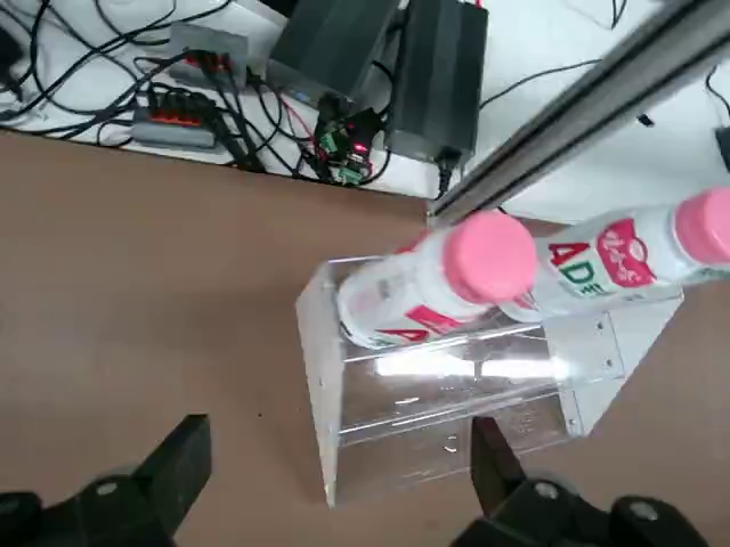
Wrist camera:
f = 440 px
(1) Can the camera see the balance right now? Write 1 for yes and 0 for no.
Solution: 0
